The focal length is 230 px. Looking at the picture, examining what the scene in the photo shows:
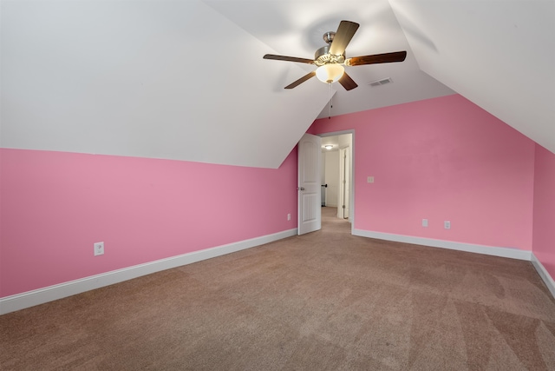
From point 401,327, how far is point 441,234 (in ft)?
8.95

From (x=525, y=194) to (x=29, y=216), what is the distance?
555 cm

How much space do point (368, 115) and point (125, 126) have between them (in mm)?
3960

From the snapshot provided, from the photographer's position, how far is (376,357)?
133cm

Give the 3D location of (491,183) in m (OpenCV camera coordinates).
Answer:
(3.10, -0.03, 3.29)

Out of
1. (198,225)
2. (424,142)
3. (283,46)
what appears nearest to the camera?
(283,46)

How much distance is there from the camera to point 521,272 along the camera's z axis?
262 centimetres

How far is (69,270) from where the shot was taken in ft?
6.79

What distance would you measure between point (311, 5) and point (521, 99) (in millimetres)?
1748

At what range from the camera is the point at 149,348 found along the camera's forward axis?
4.59 feet

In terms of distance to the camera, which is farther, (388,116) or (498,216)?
(388,116)

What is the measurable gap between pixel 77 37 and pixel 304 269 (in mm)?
2885

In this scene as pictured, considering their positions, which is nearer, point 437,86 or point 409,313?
point 409,313

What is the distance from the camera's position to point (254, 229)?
3.78 m

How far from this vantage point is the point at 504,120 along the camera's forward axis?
94.4 inches

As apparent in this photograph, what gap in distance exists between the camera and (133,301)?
6.42 ft

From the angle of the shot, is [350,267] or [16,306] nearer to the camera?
[16,306]

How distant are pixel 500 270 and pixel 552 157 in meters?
1.34

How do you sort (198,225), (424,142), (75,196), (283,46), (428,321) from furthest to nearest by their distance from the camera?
(424,142), (198,225), (283,46), (75,196), (428,321)

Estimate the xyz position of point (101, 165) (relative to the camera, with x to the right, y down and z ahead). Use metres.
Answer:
(-1.74, -0.20, 2.24)

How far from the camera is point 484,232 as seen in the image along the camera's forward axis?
334cm

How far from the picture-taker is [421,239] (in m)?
3.82

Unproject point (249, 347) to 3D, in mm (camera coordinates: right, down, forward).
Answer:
(-177, 1011, 1425)
